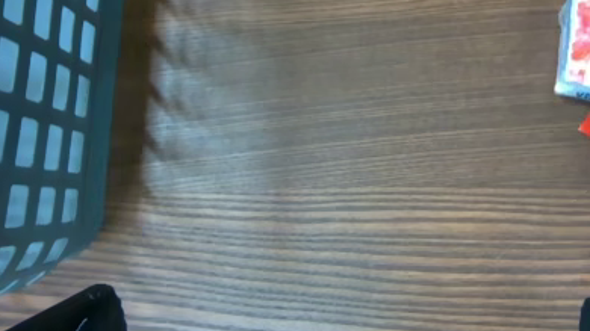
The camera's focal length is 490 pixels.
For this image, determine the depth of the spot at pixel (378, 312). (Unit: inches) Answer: 12.7 inches
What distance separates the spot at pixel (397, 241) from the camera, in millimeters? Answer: 322 millimeters
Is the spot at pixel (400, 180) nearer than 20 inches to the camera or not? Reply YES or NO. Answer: YES
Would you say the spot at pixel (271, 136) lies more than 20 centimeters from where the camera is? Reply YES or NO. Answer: YES
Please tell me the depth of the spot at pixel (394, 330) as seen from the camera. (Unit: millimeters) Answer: 318 millimeters
